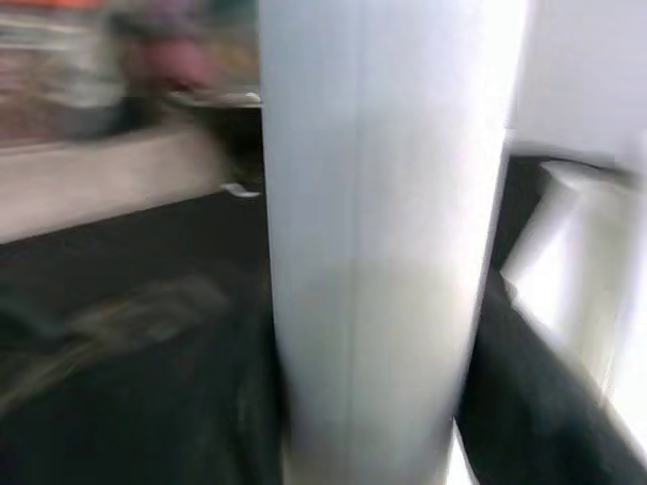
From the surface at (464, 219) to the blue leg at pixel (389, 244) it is 0.5 inches.
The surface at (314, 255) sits 2.4 inches from the camera.
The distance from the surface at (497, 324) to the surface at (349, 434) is 1.2 inches.
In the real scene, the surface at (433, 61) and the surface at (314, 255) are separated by 1.2 inches, point to point.
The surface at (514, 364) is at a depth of 2.5 inches.
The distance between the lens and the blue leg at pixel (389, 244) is 2.2 inches.
